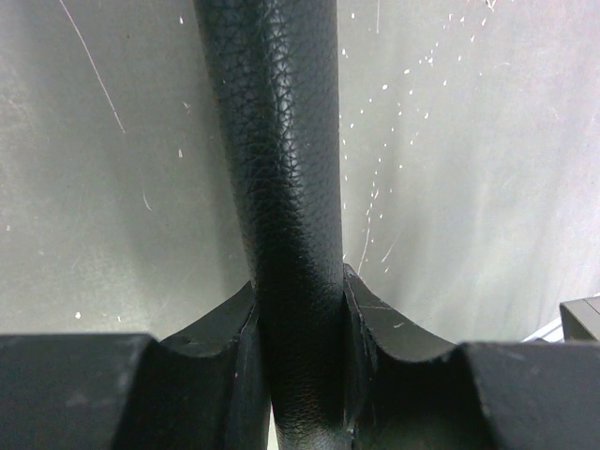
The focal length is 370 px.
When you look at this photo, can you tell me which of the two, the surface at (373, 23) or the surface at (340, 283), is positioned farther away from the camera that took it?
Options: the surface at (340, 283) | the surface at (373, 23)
the surface at (373, 23)
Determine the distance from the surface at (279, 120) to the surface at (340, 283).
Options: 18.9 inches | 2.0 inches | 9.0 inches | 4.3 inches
2.0 inches
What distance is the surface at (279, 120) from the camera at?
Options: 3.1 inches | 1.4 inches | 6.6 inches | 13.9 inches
3.1 inches
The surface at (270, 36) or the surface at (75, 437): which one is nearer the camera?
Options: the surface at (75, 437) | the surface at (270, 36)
the surface at (75, 437)
